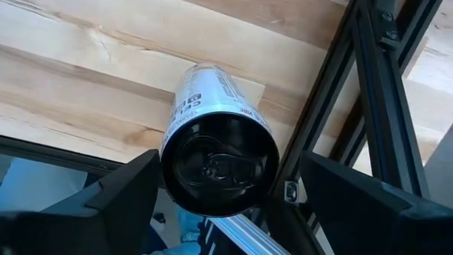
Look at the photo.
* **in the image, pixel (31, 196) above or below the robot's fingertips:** Below.
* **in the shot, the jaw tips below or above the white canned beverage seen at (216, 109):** Below.
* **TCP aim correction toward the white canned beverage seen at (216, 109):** Left 0.9 cm / up 2.0 cm.
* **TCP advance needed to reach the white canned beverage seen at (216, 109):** 0.8 cm.
